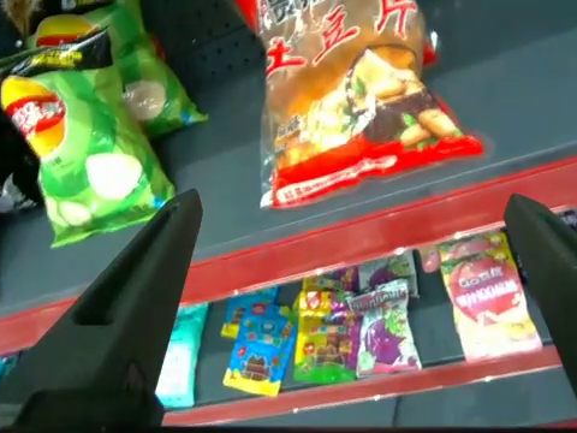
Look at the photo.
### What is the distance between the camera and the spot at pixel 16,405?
0.065 metres

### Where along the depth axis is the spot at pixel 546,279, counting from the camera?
0.095 metres

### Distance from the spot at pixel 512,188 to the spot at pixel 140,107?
0.404 metres

